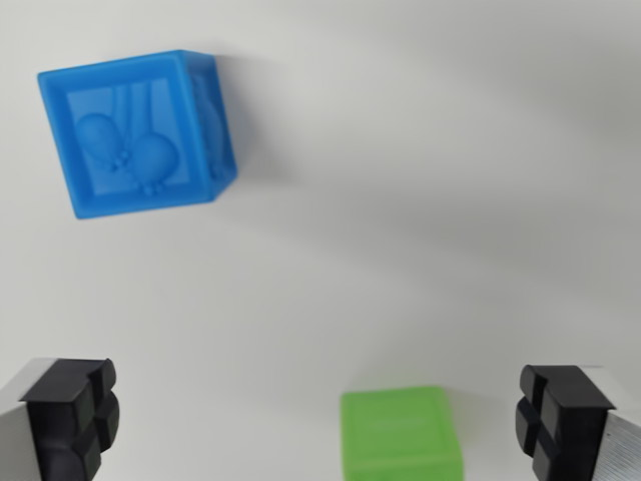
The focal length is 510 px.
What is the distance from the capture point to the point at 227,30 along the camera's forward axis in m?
0.222

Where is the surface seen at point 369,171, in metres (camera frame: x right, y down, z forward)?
(0.019, -0.033, 0.238)

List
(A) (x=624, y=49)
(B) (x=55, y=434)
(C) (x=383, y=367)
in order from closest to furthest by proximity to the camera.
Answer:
(B) (x=55, y=434) < (A) (x=624, y=49) < (C) (x=383, y=367)

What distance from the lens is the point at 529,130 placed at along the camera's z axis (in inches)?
9.11

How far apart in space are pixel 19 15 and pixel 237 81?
0.322 feet

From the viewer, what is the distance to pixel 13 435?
0.279ft

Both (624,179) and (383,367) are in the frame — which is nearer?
(624,179)

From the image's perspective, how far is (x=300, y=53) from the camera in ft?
0.736

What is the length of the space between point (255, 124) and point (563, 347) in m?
0.191

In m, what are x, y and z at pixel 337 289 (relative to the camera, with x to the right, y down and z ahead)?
(0.004, 0.024, 0.256)

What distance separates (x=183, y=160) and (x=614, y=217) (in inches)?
7.78

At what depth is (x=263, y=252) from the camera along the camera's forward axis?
0.823 ft

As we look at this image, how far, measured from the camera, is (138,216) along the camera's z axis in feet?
0.809

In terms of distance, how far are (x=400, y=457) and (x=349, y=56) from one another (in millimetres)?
179

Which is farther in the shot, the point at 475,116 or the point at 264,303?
the point at 264,303

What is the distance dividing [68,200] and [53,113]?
70 mm

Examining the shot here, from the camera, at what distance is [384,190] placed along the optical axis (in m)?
0.241

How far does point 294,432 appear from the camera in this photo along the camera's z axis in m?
0.281

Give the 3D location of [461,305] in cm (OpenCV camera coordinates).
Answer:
(6.7, 3.2, 25.7)

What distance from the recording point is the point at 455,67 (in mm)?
224

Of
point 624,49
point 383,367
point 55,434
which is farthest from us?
point 383,367

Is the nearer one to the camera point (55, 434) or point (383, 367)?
point (55, 434)

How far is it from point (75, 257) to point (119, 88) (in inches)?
4.19
